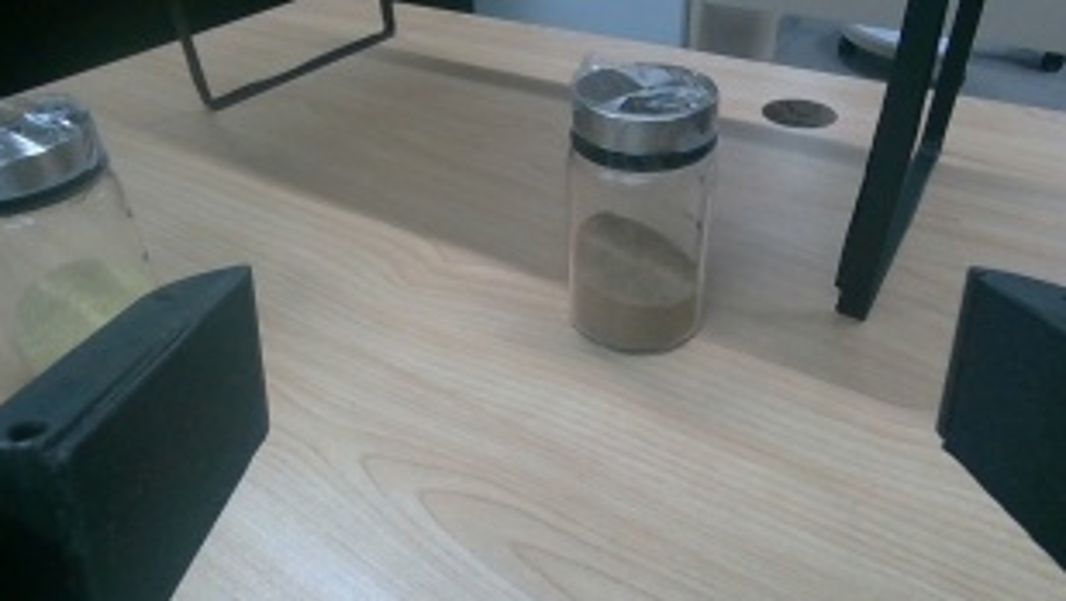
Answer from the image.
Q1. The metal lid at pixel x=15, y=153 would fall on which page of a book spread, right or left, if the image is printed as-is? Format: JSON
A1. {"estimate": "left"}

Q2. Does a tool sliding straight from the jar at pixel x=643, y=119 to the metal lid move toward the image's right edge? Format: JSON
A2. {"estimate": "no"}

